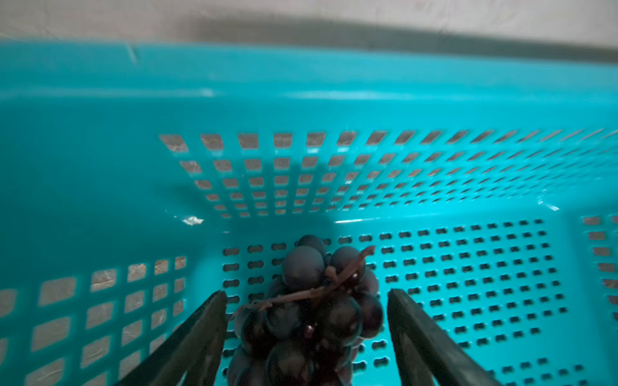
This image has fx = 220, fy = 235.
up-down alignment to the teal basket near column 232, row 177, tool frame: Up by 5.0 cm.
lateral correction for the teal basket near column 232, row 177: Left.
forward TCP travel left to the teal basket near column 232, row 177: 1.8 cm.
